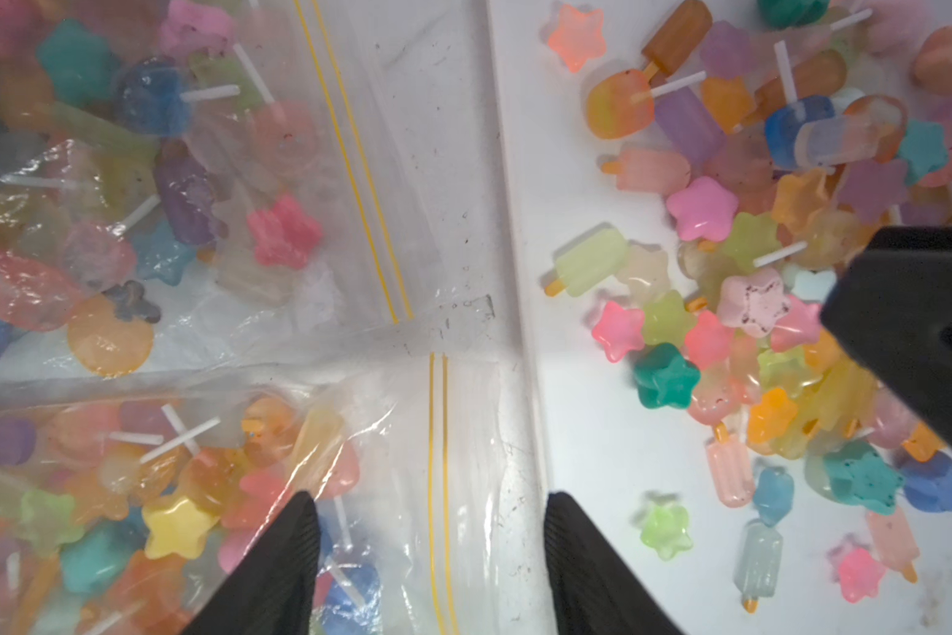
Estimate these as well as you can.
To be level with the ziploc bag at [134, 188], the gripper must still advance 7.1 cm.
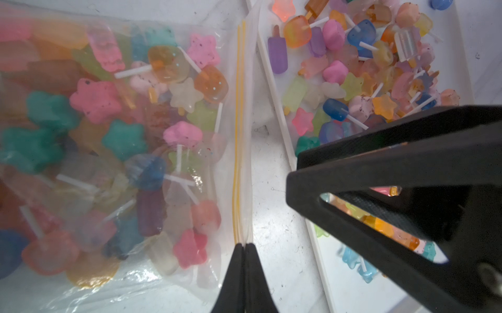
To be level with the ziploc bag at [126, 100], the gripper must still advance 4.5 cm.
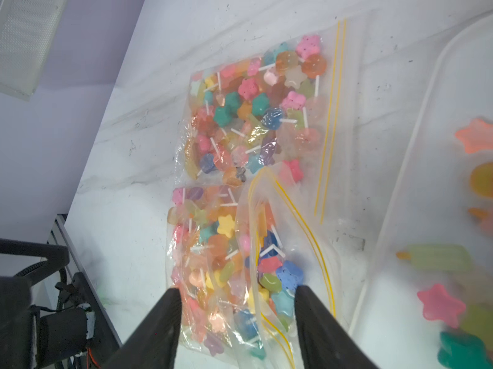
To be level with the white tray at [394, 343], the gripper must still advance 1.4 cm.
